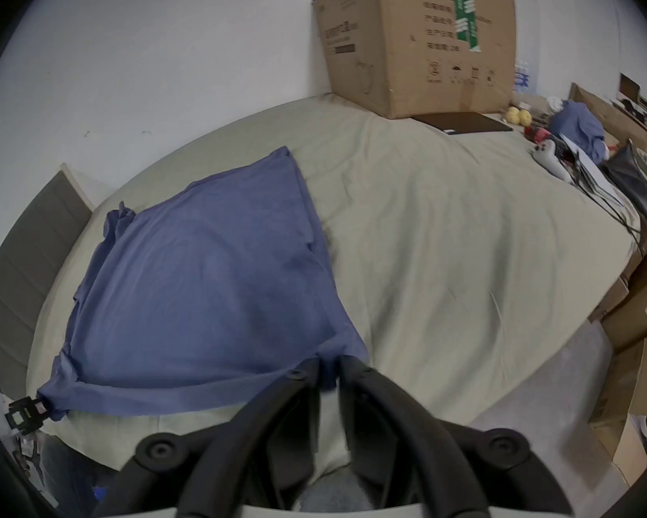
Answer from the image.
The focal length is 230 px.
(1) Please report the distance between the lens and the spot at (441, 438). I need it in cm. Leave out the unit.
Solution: 4.4
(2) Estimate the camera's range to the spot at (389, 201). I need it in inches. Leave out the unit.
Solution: 11.8
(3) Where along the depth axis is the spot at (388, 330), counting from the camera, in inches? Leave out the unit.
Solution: 7.5
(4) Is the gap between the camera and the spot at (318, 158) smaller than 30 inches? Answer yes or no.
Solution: Yes
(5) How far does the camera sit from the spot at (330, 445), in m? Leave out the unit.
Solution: 0.137
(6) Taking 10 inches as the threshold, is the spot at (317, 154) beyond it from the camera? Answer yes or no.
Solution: Yes
